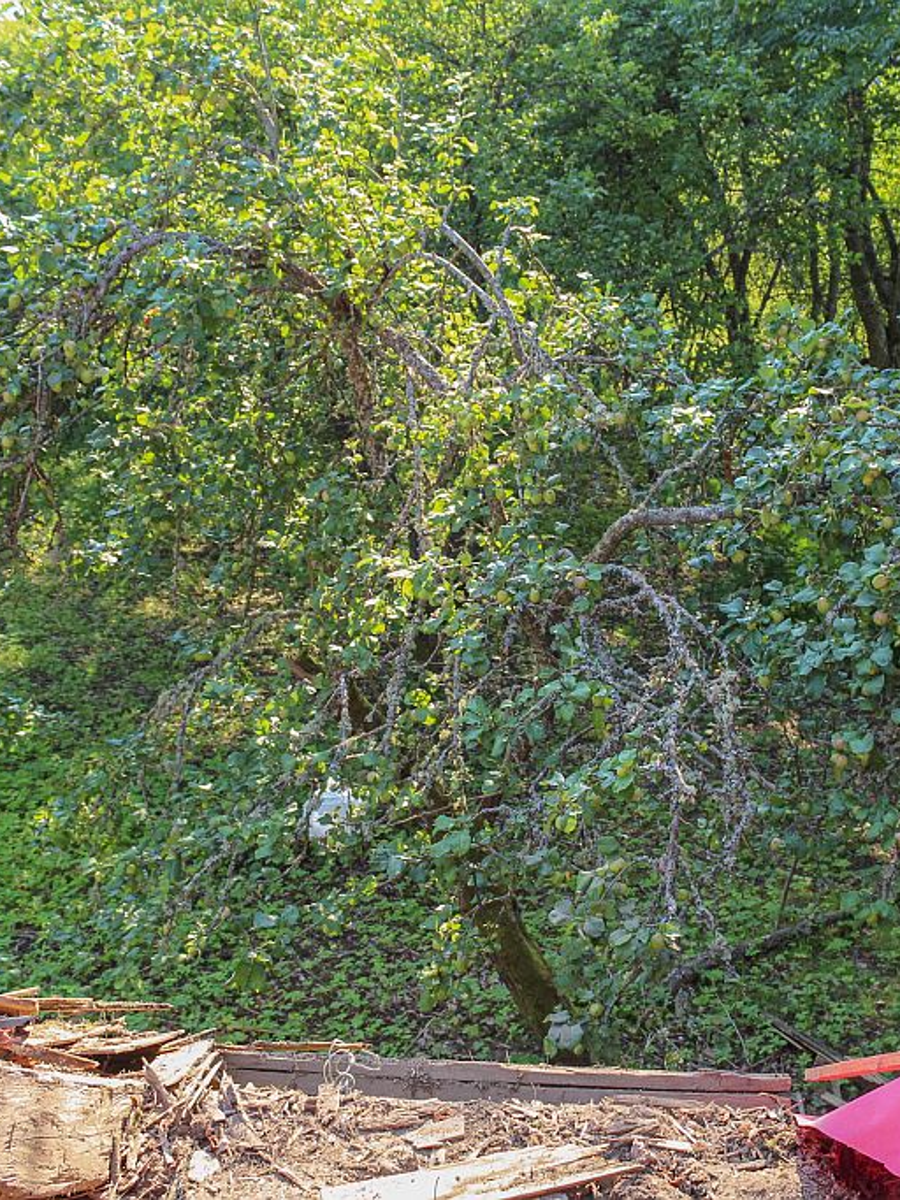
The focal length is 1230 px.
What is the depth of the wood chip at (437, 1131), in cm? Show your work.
Opposite edges: (403, 1138), (465, 1121)
True size ≈ 14.2 cm
Size in pixels = √((465 − 403)² + (1138 − 1121)²) = 64 px
Depth = focal length × true size / size in pixels = 1230 × 14.2 / 64 = 272.9 cm
